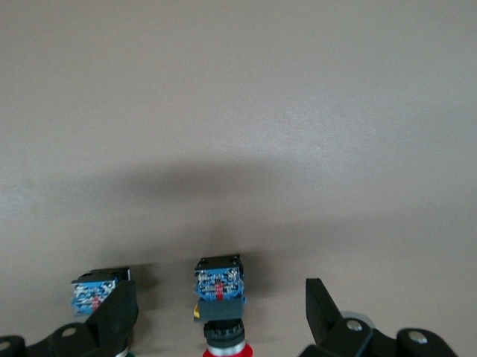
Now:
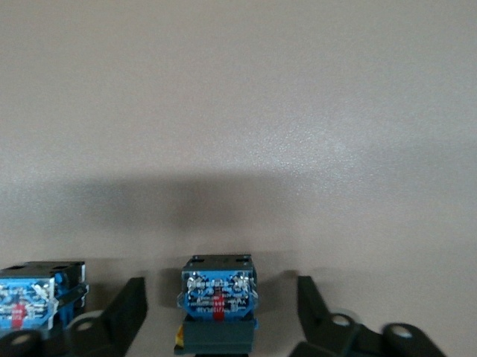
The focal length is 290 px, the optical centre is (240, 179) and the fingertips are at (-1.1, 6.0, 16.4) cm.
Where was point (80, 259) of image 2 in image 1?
[125, 265]
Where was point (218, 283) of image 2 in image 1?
[218, 276]
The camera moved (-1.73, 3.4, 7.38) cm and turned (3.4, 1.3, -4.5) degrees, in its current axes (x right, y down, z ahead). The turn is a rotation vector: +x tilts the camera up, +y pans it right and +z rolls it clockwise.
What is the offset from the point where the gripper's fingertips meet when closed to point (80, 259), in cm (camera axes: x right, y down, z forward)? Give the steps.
Match in image 1: (125, 265)
Lens distortion: small
With the camera's turn undone = (125, 265) rotated by (-3.4, -1.3, 4.5) degrees = (108, 275)
Disparity in x = 108 - 80 = 28 px
Pixels from centre = 108 - 240 = -132 px
Depth = (focal length × move right - pixels from centre × move ahead) / disparity = (290 × (-1.73) - (-132) × 7.38) / 28 = (-501.7 - (-974.16)) / 28 = 472.46 / 28 = 16.9 cm
Right of the camera ≈ -9.5 cm
Down from the camera ≈ 4.7 cm
Offset = (right, down, depth) - fingertips = (-9.5, 4.7, 16.9) - (-1.1, 6.0, 16.4) = (-8.4, -1.3, 0.5) cm
Between the fingers? no
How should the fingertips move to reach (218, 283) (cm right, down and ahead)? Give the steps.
Match in image 1: (218, 276)
Lens distortion: small
With the camera's turn undone = (218, 276) rotated by (-3.4, -1.3, 4.5) degrees = (202, 293)
Disparity in x = 202 - 218 = -16 px
Pixels from centre = 202 - 240 = -38 px
Depth = (focal length × move right - pixels from centre × move ahead) / disparity = (290 × (-1.73) - (-38) × 7.38) / (-16) = (-501.7 - (-280.44)) / (-16) = -221.26 / (-16) = 13.8 cm
Right of the camera = (x - centre x) × depth / focal length = (218 - 240) × 13.8 / 290 = -1.0 cm
Down from the camera = (y - centre y) × depth / focal length = (283 - 179) × 13.8 / 290 = 4.9 cm
Offset = (right, down, depth) - fingertips = (-1.0, 4.9, 13.8) - (-1.1, 6.0, 16.4) = (0.1, -1.1, -2.6) cm
Between the fingers? maybe
